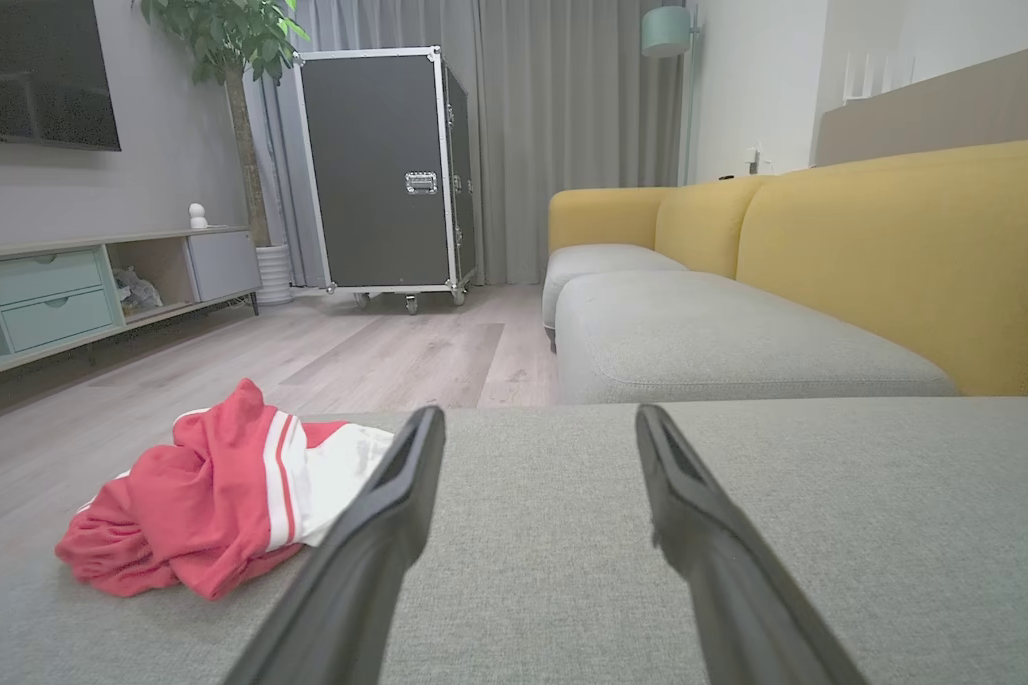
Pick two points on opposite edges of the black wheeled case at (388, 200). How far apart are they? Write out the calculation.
Real span ≈ 116.9 cm
Edge pixels: (378, 49), (395, 293)
Span in the image = √((395 − 378)² + (293 − 49)²) = 245 px
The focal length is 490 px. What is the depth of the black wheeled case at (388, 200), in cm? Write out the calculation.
Depth = focal length × real span / span in the image = 490 × 116.9 / 245 = 233.8 cm
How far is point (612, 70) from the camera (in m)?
3.328
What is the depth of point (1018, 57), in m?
0.938
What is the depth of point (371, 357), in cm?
198.3
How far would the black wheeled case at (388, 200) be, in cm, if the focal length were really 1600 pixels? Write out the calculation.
Depth = focal length × real span / span in the image = 1600 × 116.9 / 245 = 763.4 cm
